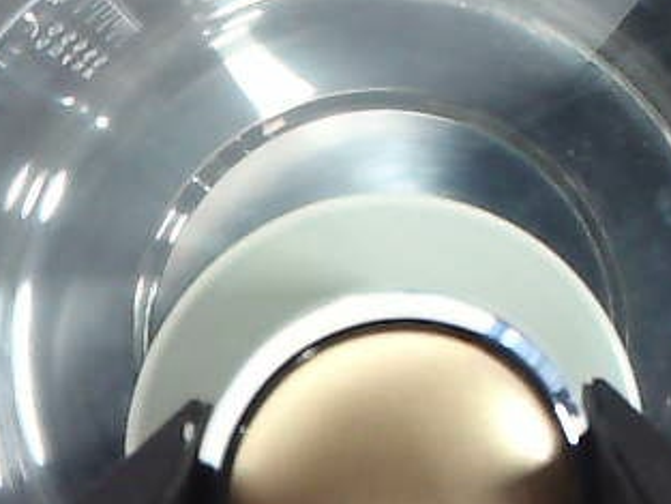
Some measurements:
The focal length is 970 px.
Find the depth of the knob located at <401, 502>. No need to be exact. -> 11 cm.
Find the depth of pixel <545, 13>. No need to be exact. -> 25 cm.
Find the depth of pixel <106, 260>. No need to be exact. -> 26 cm.
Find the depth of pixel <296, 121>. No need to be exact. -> 27 cm.
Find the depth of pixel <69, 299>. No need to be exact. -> 25 cm.
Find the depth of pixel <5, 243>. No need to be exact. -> 23 cm.
